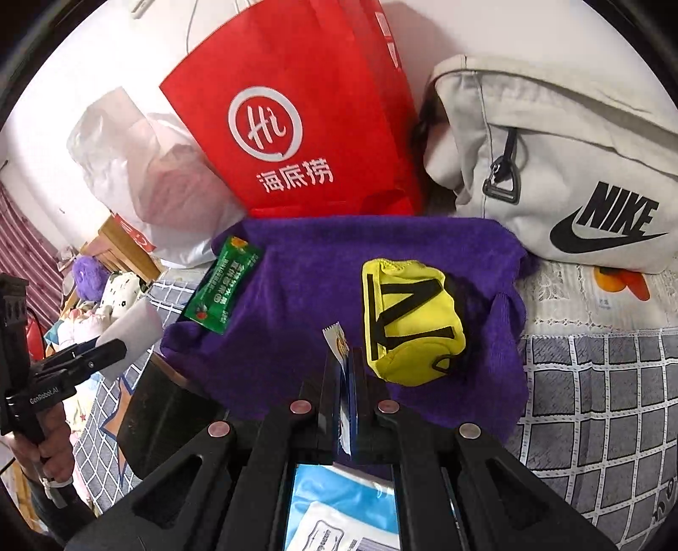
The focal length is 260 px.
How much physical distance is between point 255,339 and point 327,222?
144 millimetres

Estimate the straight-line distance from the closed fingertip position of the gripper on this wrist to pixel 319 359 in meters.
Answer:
0.094

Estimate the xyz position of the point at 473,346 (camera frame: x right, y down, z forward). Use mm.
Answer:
(93, 42, 168)

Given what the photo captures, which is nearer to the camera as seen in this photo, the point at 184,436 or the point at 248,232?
the point at 184,436

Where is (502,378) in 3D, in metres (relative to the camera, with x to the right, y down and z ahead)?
(0.097, 0.055, 0.132)

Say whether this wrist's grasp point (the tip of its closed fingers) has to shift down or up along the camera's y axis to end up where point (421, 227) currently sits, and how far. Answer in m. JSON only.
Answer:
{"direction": "up", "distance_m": 0.093}

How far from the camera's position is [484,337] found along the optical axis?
0.162m

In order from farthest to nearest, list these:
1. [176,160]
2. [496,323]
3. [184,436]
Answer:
[176,160] > [184,436] > [496,323]

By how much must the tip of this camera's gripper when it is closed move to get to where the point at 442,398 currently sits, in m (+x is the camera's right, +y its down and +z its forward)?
(0.067, 0.041, 0.034)

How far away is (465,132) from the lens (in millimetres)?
171

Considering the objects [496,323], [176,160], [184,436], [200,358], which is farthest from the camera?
[176,160]

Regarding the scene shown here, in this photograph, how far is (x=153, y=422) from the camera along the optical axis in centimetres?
16.2

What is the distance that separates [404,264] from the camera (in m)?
0.213

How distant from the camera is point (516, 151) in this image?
0.150 metres

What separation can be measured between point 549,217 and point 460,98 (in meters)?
0.119

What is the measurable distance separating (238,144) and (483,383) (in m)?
0.308

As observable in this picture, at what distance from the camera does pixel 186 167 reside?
29.6cm

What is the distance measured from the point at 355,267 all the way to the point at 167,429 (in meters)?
0.243

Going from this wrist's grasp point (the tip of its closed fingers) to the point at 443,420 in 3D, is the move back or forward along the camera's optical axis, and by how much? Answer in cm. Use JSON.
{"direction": "forward", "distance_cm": 2.1}

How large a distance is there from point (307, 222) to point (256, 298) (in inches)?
4.13

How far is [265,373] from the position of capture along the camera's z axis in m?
0.225

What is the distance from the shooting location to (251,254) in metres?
0.324

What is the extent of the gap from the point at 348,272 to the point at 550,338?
19.9 centimetres

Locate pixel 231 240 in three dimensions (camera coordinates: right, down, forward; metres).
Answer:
(-0.151, -0.064, 0.320)

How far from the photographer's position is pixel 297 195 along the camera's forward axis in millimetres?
274

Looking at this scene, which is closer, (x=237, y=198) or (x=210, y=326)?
(x=210, y=326)

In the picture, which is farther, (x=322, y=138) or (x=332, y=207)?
(x=332, y=207)
